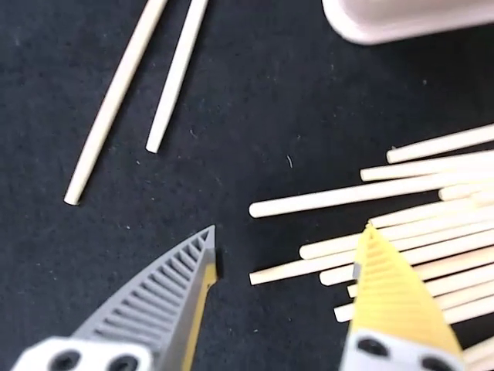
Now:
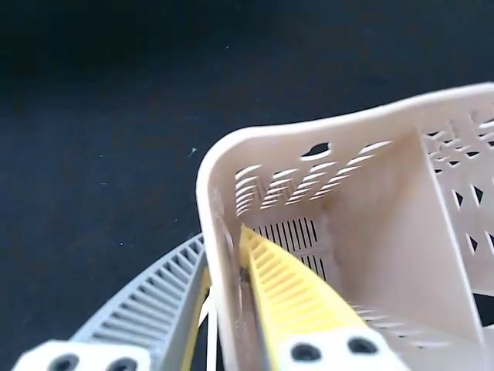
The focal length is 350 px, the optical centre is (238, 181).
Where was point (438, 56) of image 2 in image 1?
out of view
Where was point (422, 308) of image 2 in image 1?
out of view
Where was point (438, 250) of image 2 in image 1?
out of view
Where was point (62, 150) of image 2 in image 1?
out of view
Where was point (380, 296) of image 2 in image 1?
out of view
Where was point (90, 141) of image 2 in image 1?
out of view
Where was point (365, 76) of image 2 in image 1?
out of view
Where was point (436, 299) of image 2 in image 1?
out of view
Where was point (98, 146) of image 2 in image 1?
out of view
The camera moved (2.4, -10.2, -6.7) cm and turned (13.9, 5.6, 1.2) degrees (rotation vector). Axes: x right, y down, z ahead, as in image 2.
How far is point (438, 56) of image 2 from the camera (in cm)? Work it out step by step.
Same point in image 1: out of view, so can't triangulate
Estimated depth ≈ 27.8 cm
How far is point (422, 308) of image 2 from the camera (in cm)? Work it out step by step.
Same point in image 1: out of view, so can't triangulate
Estimated depth ≈ 14.6 cm
